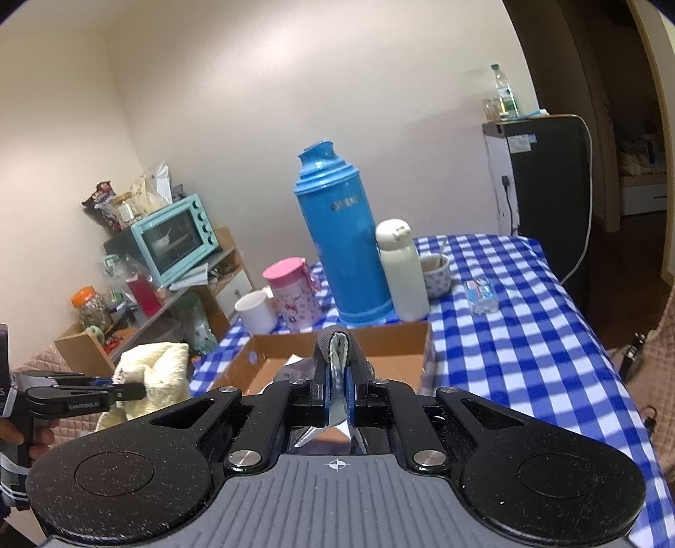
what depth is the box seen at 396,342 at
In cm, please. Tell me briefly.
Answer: About 49.3 cm.
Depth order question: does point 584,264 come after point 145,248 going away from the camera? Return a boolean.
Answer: false
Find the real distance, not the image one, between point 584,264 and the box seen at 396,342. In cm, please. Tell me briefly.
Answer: 82.9 cm or so.
